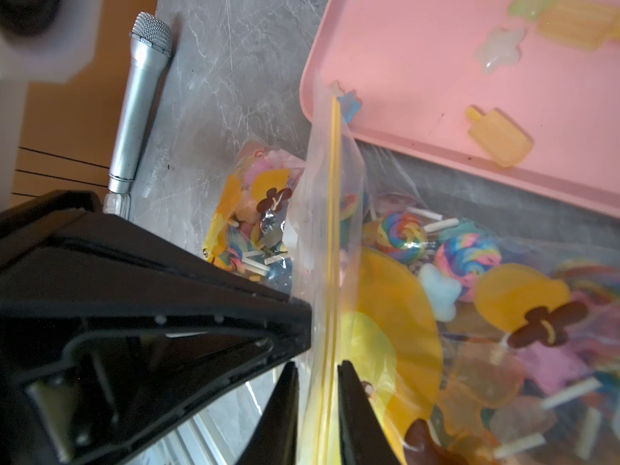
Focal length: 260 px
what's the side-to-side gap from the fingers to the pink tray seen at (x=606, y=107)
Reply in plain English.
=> It comes to 4.8 in to the right.
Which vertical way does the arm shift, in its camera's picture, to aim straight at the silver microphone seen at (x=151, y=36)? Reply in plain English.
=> Direction: up.
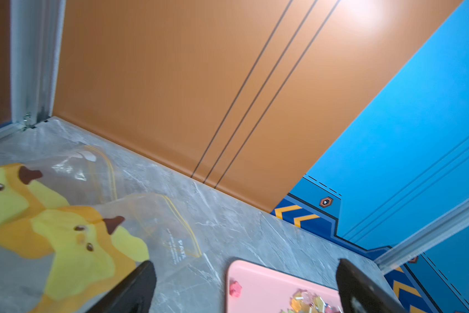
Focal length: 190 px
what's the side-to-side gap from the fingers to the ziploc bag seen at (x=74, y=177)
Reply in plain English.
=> It comes to 11.4 in to the left.
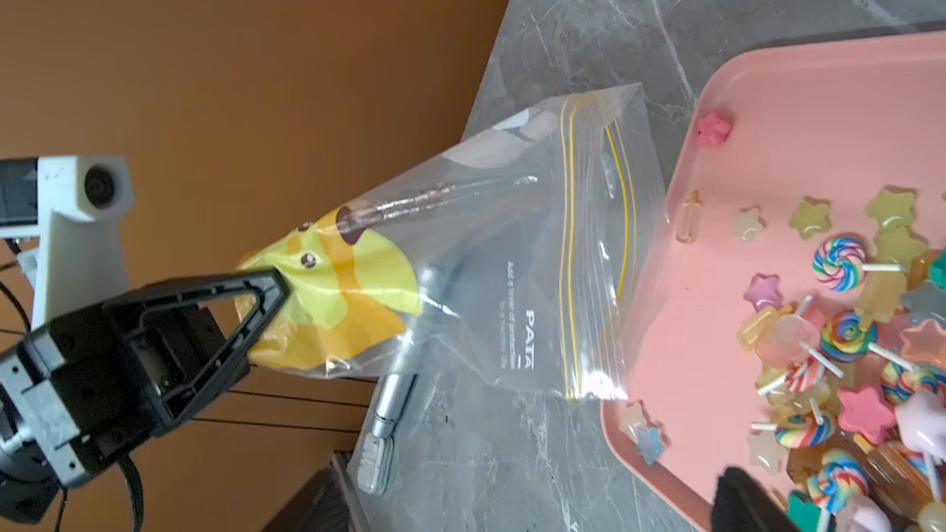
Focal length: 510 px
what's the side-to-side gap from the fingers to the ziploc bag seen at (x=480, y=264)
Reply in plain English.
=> It comes to 0.9 in to the left.
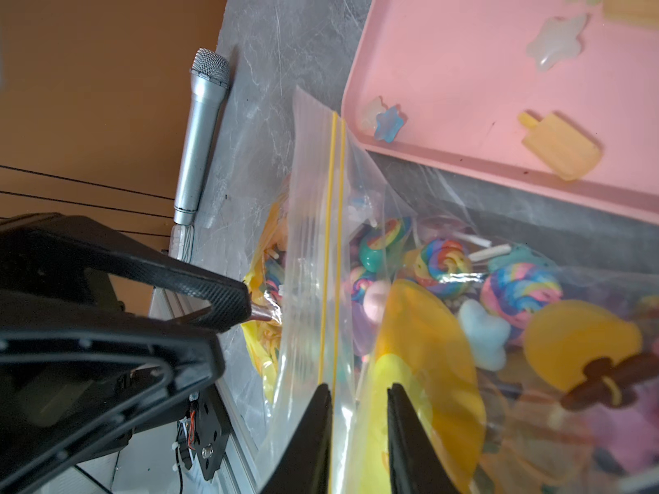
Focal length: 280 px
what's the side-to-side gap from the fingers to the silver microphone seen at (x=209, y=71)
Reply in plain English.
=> It comes to 7.8 in to the left.
